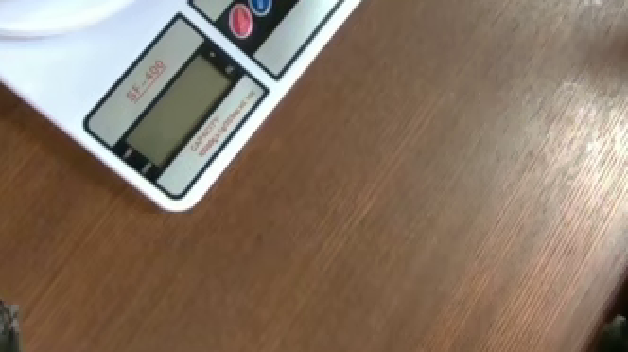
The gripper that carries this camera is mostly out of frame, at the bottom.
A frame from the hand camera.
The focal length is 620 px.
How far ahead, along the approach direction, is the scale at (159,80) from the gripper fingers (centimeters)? Approximately 19.1 centimeters.
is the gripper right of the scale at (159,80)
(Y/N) Y.
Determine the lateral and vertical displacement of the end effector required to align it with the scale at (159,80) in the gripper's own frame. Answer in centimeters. 7.1 centimeters to the left, then 3.0 centimeters down.
